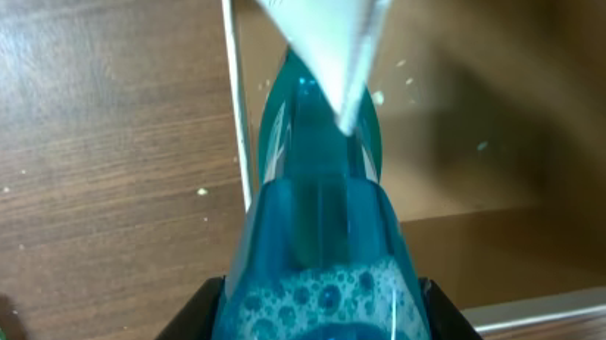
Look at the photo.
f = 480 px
The distance between the camera and point column 59, row 44 comes out to 24.4 cm.
As far as I can tell, point column 371, row 331 is 6.9 cm from the camera.
In the depth comparison of point column 387, row 171 and point column 284, row 281, the closer one is point column 284, row 281.
The segment joining point column 225, row 159 and point column 387, row 171 has a length of 9.4 cm.
The distance from the camera to point column 58, row 139 is 25.9 cm.
A string stretched from point column 59, row 44 to point column 284, row 281 would measure 22.7 cm.
